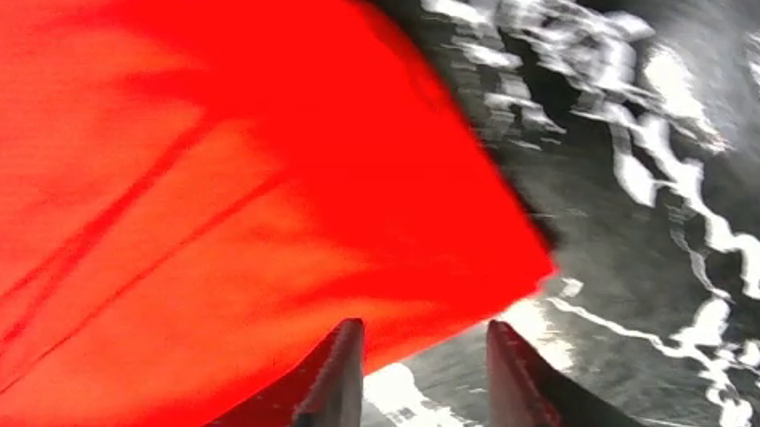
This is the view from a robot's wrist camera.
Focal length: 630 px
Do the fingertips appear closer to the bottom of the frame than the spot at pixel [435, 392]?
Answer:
no
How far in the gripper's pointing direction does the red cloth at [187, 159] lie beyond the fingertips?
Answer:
approximately 3.1 in
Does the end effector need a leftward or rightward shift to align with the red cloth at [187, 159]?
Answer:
left
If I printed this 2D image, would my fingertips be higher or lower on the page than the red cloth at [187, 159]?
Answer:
lower
